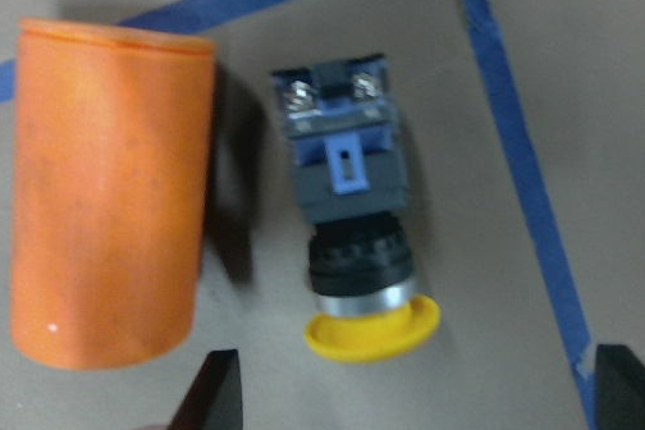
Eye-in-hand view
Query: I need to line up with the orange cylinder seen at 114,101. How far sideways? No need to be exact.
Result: Close to 0.07 metres left.
